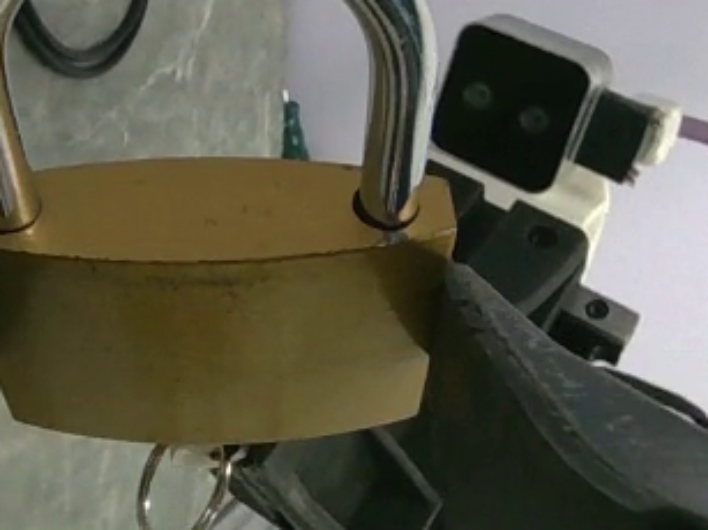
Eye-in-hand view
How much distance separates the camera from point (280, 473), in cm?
18.8 cm
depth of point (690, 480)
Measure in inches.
3.1 in
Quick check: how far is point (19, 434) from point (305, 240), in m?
0.406 m
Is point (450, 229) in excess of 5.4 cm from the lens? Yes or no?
yes
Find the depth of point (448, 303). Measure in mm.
132 mm
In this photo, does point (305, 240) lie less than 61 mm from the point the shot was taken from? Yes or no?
no
